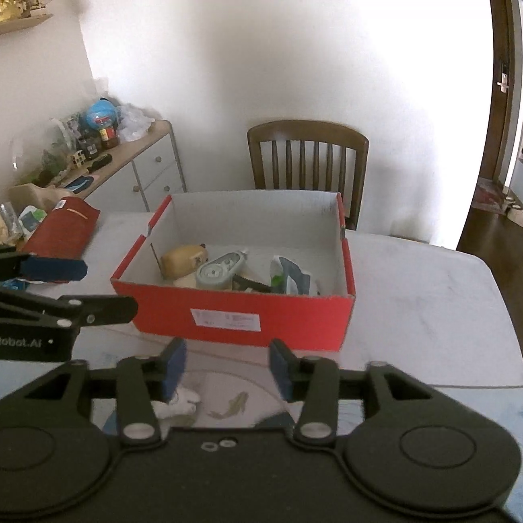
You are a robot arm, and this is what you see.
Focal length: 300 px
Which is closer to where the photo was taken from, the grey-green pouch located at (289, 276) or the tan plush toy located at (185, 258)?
The grey-green pouch is nearer.
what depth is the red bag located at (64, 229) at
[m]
I'd estimate 0.583 meters.
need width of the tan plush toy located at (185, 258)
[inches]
Close to 1.8 inches.
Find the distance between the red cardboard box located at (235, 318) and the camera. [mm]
It's about 333 millimeters away.
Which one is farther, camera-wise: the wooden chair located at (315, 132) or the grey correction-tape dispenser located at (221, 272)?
The wooden chair is the farther one.
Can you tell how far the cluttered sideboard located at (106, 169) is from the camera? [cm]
88.1 centimeters from the camera.
